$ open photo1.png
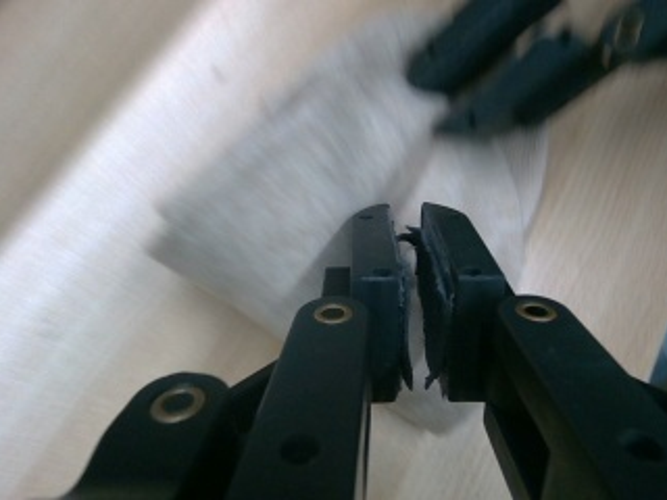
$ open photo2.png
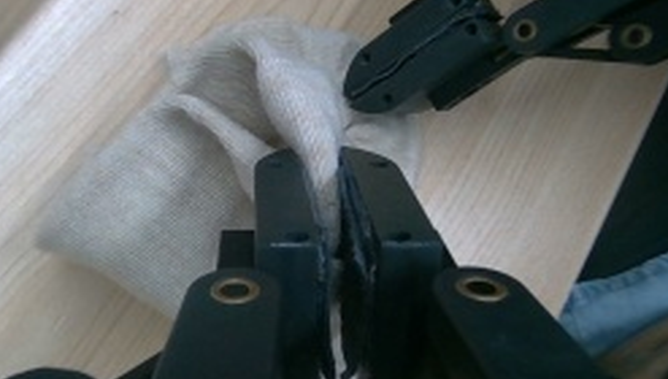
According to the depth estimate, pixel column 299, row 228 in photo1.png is 99 mm from the camera.
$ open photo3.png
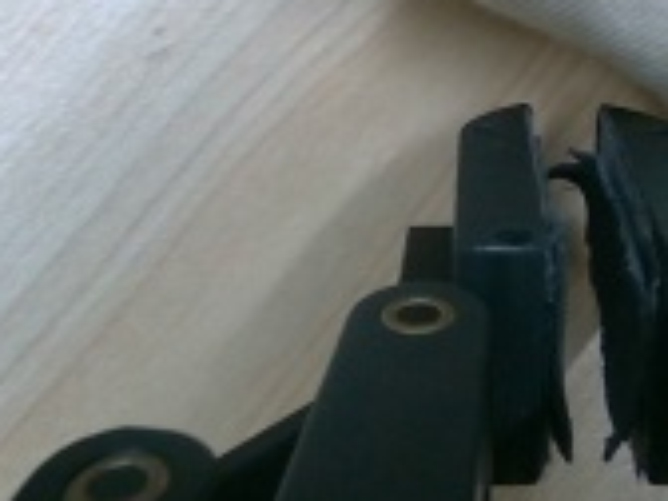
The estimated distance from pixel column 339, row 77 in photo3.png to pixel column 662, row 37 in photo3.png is 42 mm.
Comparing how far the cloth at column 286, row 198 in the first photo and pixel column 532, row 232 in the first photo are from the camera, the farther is pixel column 532, row 232 in the first photo.
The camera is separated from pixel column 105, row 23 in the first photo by 135 mm.
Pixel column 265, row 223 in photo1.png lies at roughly 98 mm from the camera.
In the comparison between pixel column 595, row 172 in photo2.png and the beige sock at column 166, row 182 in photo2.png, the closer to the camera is the beige sock at column 166, row 182 in photo2.png.
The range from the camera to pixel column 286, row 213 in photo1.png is 99 mm.
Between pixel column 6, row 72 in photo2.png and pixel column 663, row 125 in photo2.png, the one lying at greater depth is pixel column 663, row 125 in photo2.png.
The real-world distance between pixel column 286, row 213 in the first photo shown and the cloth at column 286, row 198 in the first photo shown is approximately 3 mm.
